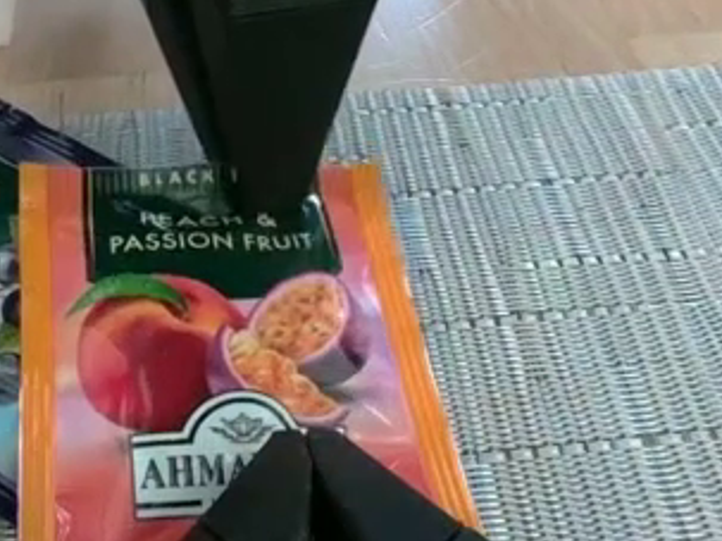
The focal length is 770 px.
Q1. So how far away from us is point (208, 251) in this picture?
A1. approximately 0.127 metres

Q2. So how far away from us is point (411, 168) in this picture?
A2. approximately 0.150 metres

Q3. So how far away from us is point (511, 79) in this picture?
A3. approximately 0.169 metres

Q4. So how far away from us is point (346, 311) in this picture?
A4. approximately 0.125 metres

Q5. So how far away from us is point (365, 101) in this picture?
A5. approximately 0.161 metres

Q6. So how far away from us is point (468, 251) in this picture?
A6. approximately 0.139 metres

